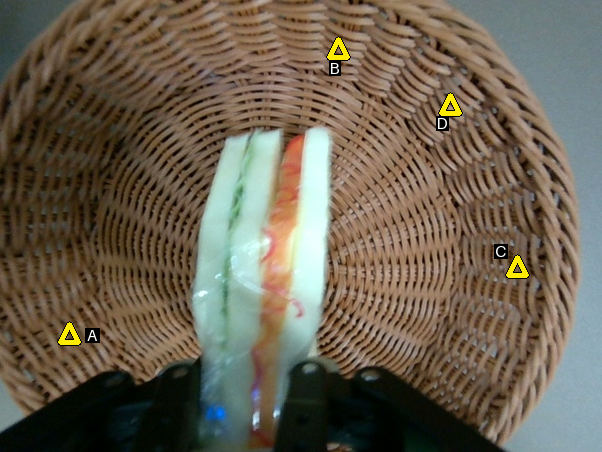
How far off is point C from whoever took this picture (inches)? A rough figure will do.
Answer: 7 inches
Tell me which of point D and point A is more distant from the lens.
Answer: point A
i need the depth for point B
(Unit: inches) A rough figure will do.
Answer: 7 inches
